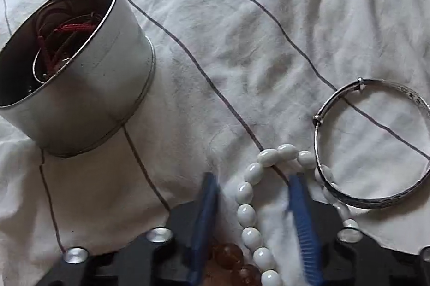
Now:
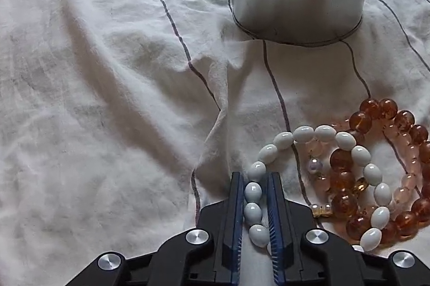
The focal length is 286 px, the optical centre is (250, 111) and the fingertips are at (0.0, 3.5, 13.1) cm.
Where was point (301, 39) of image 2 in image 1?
[78, 145]
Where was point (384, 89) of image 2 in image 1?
[180, 185]
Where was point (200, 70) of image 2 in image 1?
out of view
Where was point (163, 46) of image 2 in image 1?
out of view
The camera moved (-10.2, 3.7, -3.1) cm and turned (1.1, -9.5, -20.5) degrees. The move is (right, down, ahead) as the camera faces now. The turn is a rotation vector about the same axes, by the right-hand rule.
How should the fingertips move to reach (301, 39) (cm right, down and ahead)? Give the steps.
In image 1: (78, 145)
Lens distortion: too large to triangulate
Estimated depth ≈ 17.2 cm
Right of the camera ≈ 3.2 cm
Down from the camera ≈ -4.5 cm
Offset = (right, down, depth) - fingertips = (3.2, -4.5, 17.2) - (0.0, 3.5, 13.1) = (3.2, -8.0, 4.1) cm
Between the fingers? no
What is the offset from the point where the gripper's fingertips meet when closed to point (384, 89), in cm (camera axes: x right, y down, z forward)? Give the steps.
In image 1: (180, 185)
Lens distortion: too large to triangulate
Estimated depth ≈ 15.5 cm
Right of the camera ≈ 7.9 cm
Down from the camera ≈ -1.3 cm
Offset = (right, down, depth) - fingertips = (7.9, -1.3, 15.5) - (0.0, 3.5, 13.1) = (7.9, -4.8, 2.4) cm
Between the fingers? no
